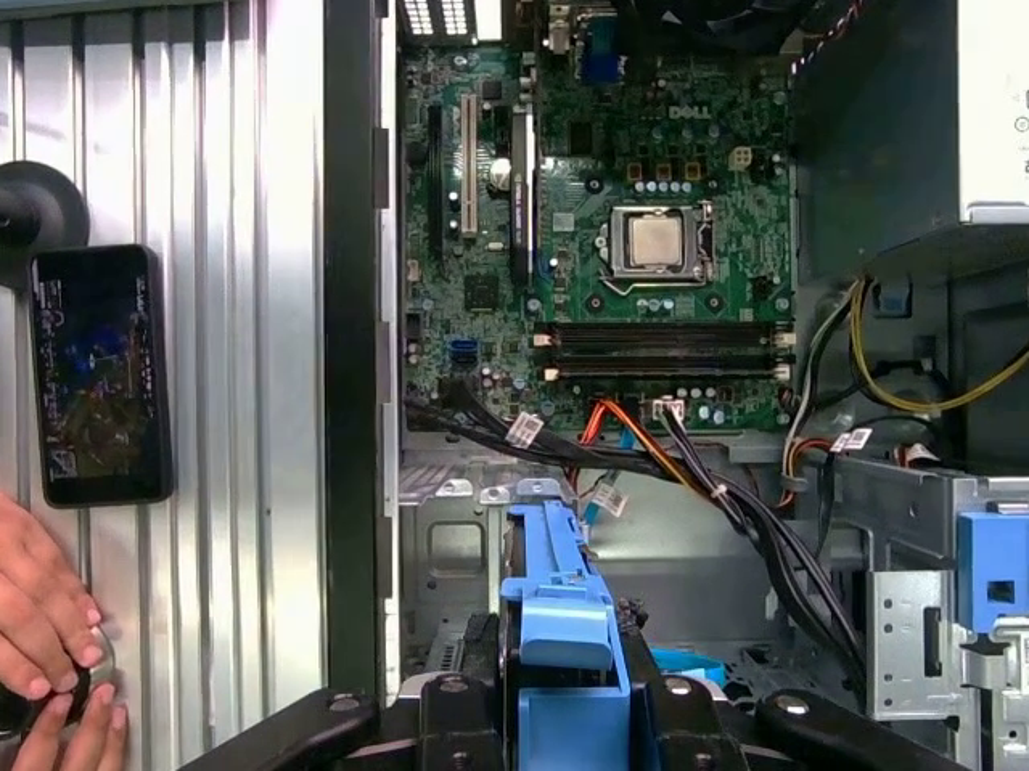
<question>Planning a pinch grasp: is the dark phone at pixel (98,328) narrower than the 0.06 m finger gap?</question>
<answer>nope</answer>
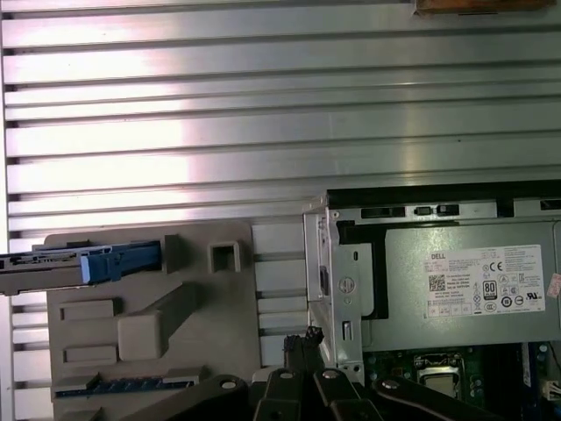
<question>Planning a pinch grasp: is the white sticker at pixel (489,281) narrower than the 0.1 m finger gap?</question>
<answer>yep</answer>
